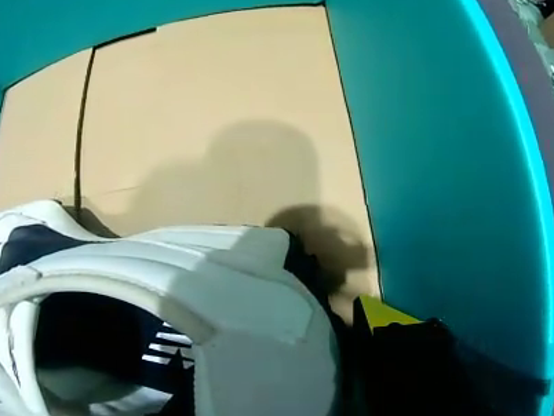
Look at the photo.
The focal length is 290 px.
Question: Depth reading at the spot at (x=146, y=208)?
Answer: 18.5 centimeters

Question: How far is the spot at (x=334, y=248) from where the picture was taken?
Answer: 18.1 centimeters

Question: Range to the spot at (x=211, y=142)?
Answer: 18.8 centimeters

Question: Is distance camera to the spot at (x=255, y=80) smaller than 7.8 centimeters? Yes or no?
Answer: No

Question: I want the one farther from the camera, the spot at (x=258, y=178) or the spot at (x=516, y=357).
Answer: The spot at (x=258, y=178)

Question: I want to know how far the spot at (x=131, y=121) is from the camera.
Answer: 19.1 centimeters

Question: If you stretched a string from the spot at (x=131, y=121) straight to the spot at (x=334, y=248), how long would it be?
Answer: 16.9 centimeters

